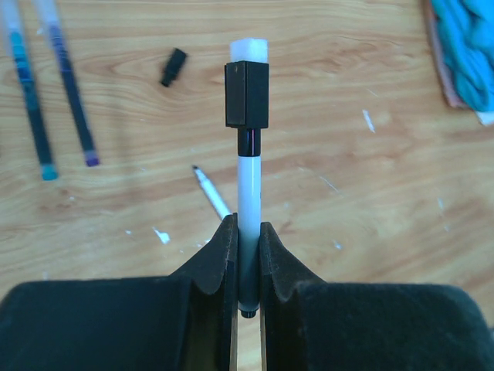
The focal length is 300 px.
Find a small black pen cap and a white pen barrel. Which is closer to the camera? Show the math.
Small black pen cap: pixel (174, 66), depth ≈ 25.9 cm
White pen barrel: pixel (249, 165), depth ≈ 11.0 cm
Depths: 11.0 < 25.9
Answer: white pen barrel
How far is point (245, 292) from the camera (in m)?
0.115
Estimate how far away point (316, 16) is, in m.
0.323
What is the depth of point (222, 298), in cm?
7.4
